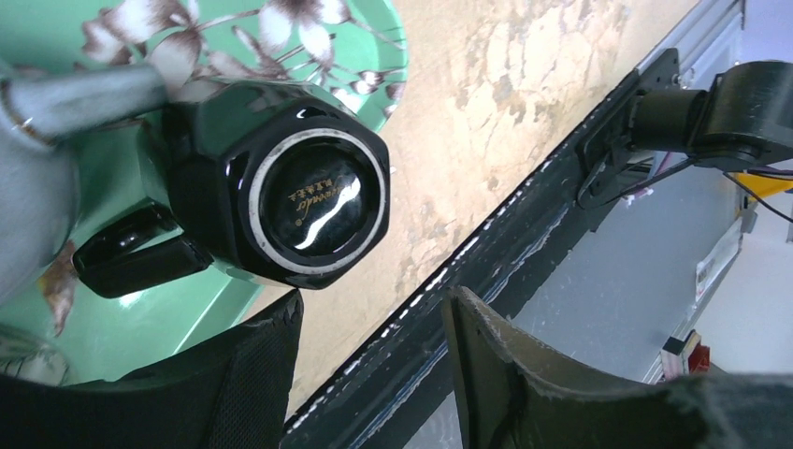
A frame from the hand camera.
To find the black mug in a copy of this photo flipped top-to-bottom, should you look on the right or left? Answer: left
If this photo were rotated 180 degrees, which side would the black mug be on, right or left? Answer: right
